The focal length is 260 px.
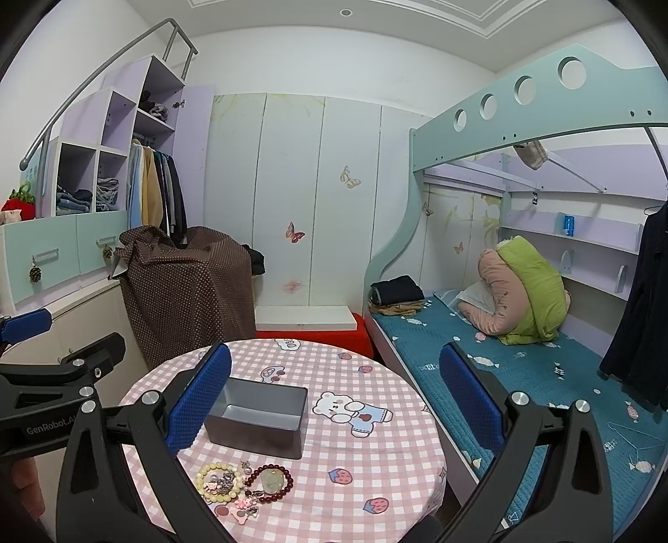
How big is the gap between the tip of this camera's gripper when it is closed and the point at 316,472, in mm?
273

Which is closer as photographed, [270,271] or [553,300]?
[553,300]

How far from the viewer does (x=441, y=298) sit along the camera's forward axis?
177.5 centimetres

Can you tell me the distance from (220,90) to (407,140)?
54.44 inches

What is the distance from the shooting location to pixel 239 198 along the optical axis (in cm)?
155.3

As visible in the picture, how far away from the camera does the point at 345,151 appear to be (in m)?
1.57

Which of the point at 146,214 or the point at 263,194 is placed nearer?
the point at 146,214

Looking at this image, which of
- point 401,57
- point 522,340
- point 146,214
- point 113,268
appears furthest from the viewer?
point 401,57

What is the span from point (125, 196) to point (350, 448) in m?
1.36

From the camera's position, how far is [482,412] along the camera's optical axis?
6.8 centimetres

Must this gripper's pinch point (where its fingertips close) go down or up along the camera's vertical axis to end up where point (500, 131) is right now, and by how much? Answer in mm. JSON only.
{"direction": "up", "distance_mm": 581}

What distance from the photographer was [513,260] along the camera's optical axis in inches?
48.83

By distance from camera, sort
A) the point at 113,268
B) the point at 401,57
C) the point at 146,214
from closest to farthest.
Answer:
the point at 113,268
the point at 146,214
the point at 401,57

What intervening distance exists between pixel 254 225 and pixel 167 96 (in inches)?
47.38

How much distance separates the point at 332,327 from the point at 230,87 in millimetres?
1770

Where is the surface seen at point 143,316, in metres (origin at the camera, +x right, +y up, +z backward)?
(-0.848, -0.200, -0.912)

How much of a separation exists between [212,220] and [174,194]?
340mm

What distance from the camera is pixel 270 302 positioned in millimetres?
1733

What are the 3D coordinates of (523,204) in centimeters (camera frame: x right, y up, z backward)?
(149.5, 52.9, -158.2)

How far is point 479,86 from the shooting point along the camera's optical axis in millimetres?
1541

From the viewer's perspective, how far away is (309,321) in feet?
5.01

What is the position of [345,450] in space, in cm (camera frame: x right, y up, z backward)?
(1.8, -26.1, -31.2)

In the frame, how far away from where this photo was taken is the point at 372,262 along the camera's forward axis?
68.53 inches

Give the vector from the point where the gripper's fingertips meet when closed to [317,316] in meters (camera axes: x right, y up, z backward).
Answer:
(-0.106, -0.243, -1.479)

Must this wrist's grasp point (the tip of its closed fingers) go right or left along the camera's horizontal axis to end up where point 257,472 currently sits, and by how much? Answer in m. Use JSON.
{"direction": "left", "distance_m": 0.103}

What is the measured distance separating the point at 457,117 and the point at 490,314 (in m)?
1.09
